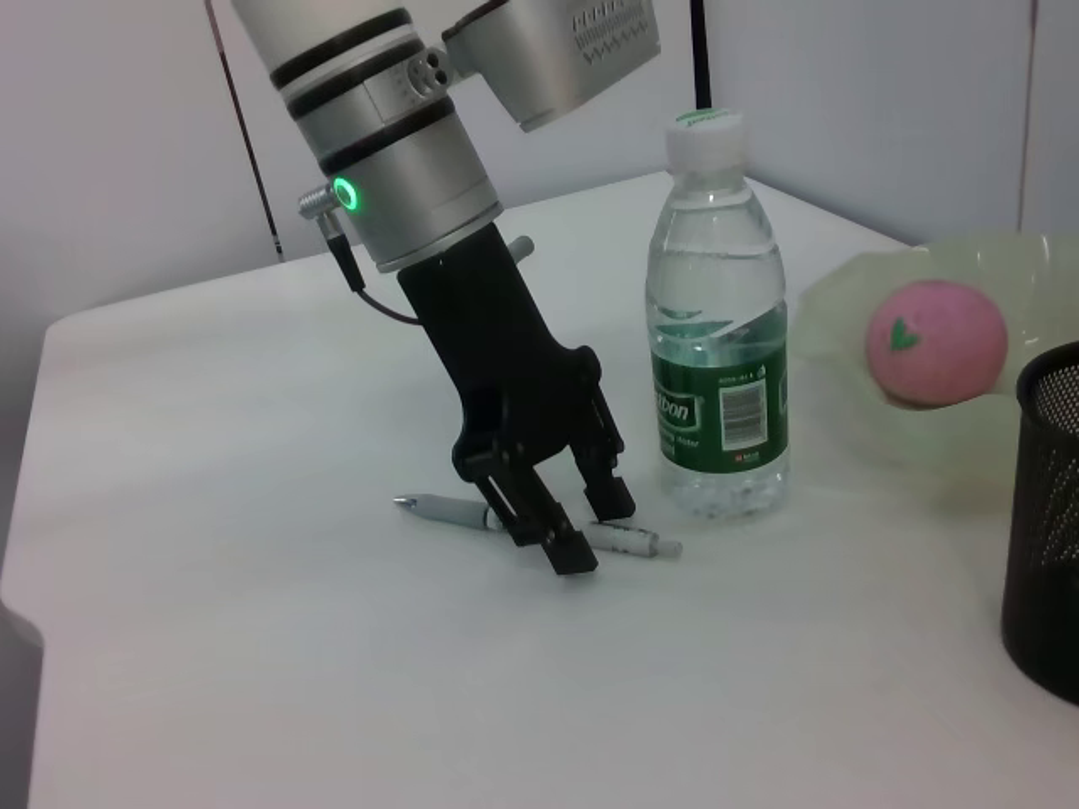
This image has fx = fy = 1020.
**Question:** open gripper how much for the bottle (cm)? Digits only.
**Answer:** 5.8

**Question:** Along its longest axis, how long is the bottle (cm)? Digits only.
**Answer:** 17.8

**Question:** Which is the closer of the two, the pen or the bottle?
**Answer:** bottle

